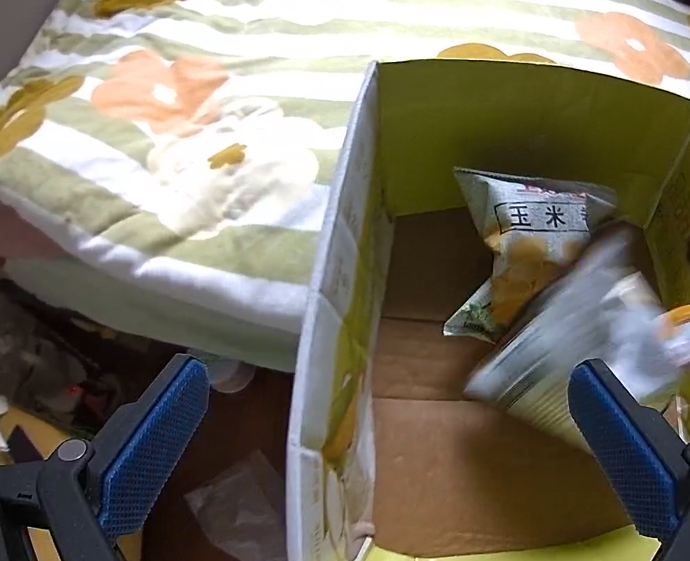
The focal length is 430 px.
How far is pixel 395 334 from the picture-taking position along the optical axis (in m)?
0.298

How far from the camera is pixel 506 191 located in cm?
25.0

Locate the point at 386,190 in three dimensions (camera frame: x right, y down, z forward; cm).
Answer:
(3.1, -6.8, 31.9)

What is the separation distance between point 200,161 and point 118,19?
0.498m

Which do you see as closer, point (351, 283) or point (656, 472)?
point (656, 472)

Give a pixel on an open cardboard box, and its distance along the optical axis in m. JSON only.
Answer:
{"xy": [529, 125], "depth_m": 0.274}

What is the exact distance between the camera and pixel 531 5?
773 millimetres

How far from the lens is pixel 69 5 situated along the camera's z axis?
0.703 metres

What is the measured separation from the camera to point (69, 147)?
1.672 feet

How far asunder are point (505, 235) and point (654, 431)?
18.3cm

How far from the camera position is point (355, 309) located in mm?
233

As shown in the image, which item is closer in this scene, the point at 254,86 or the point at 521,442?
the point at 521,442

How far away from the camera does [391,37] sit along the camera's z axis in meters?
0.728

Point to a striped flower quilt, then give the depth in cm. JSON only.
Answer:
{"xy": [250, 77], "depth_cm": 69.3}

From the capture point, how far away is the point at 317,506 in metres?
0.162

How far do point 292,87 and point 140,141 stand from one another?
269 mm

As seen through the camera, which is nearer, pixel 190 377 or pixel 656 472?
pixel 656 472

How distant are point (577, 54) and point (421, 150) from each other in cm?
68.9

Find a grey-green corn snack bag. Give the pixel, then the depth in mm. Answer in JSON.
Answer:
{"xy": [537, 244], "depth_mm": 234}

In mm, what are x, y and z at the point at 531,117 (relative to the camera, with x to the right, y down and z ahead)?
(131, -116, 268)
